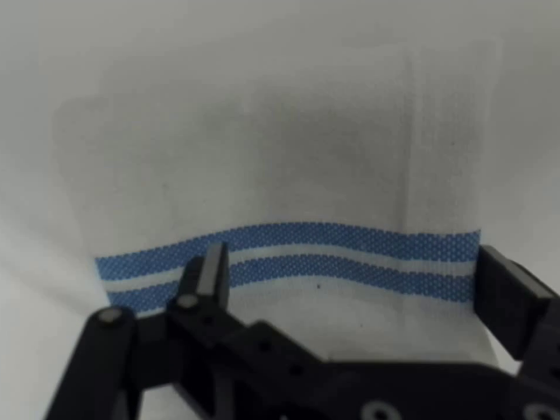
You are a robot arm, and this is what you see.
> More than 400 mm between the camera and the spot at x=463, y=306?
nope
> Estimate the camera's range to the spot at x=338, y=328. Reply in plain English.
The spot at x=338, y=328 sits about 190 mm away.
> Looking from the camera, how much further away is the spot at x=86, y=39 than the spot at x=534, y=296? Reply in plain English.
Roughly 29 mm.
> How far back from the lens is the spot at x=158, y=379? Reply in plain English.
113 mm from the camera.
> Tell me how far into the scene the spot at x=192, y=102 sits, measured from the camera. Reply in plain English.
About 169 mm.
